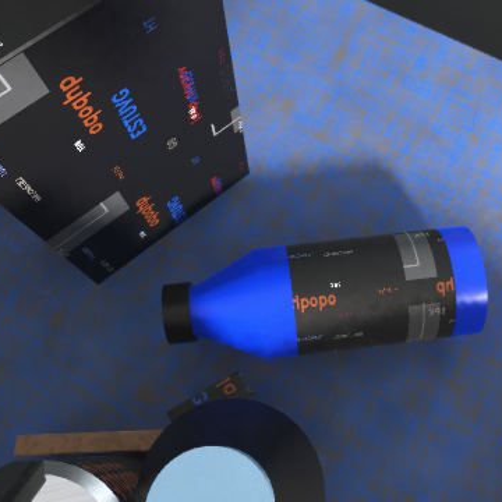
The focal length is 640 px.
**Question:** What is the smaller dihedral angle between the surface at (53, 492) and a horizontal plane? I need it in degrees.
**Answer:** 0

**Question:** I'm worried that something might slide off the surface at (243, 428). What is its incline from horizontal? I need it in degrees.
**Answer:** 65

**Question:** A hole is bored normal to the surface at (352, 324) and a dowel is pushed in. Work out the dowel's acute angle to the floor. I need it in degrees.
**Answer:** 46

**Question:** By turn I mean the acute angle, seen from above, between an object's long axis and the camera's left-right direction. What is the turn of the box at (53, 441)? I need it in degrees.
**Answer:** 0

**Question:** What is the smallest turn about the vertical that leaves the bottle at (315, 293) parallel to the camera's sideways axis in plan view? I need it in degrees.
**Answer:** 6

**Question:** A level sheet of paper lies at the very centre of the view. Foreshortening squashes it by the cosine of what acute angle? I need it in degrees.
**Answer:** 17

